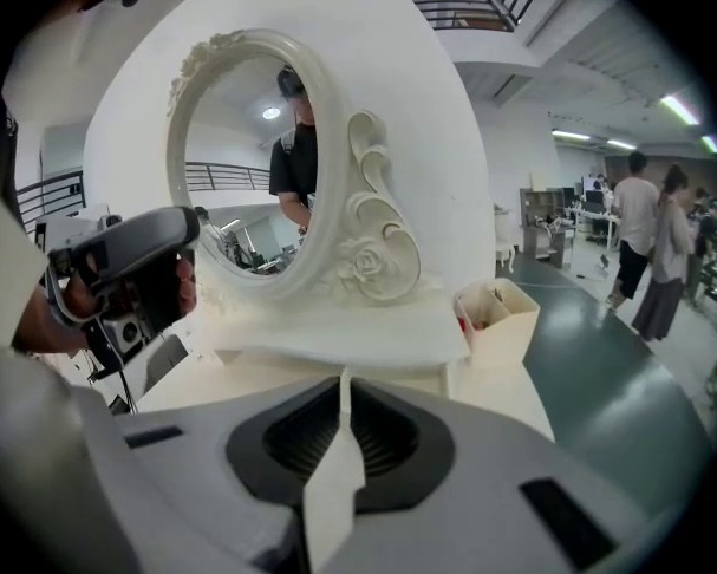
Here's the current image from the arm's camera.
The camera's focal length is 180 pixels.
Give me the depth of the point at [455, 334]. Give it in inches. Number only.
8.7
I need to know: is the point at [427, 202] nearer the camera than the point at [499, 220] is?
Yes.
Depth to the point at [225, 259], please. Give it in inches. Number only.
17.0
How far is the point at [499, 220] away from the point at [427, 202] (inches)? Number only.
96.2
